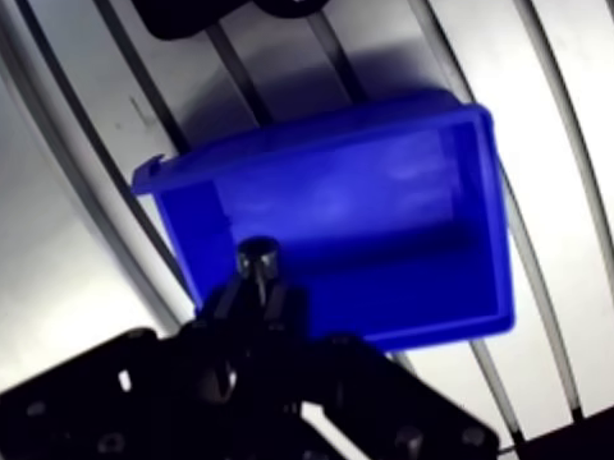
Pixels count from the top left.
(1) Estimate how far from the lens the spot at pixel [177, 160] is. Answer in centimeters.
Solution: 23.9 cm.
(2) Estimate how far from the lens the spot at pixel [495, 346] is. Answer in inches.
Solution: 11.6 in.
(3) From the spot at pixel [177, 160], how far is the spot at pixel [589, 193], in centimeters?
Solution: 22.9 cm.
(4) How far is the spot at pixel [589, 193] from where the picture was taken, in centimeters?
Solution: 25.0 cm.
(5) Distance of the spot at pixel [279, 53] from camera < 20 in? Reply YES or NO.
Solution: YES.
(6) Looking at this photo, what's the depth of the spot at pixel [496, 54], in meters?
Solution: 0.225 m.
